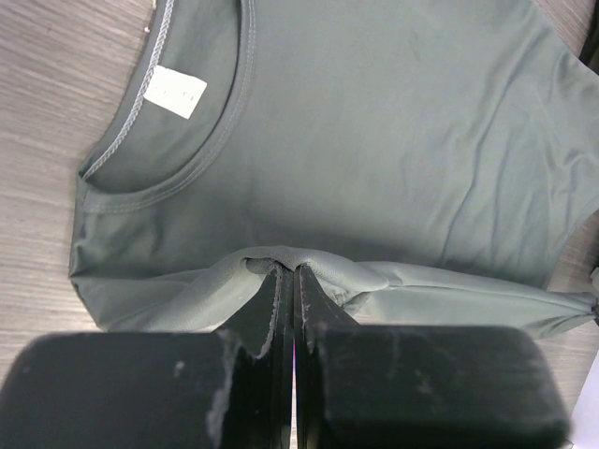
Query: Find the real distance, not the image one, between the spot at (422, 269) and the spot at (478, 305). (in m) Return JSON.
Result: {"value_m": 0.097}
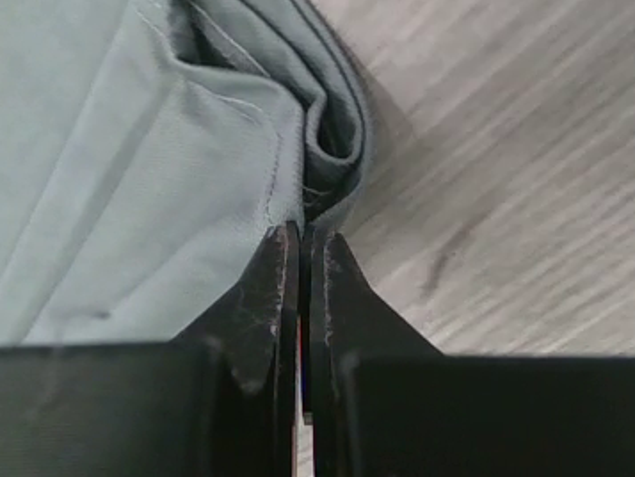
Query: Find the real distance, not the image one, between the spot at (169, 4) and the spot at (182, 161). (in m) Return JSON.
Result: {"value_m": 0.051}
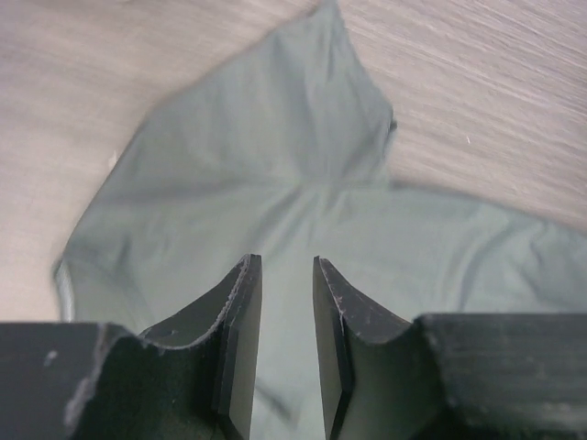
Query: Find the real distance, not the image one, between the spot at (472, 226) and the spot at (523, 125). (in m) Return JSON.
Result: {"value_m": 0.109}
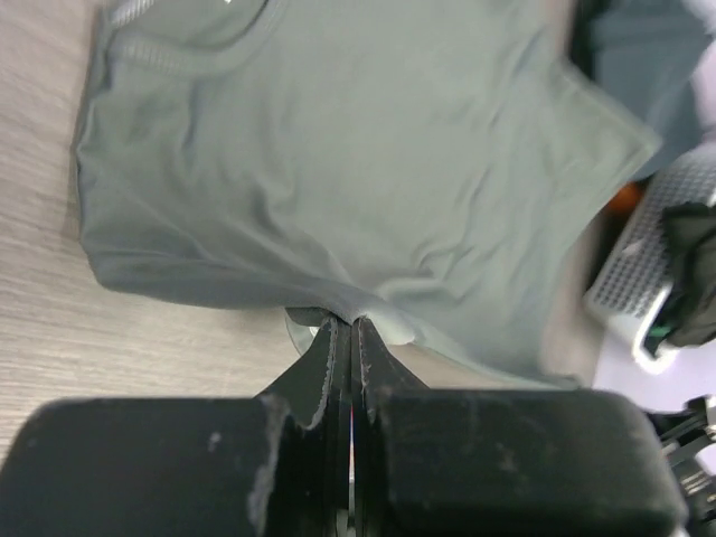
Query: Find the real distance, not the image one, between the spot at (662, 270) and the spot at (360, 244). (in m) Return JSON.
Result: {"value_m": 0.507}
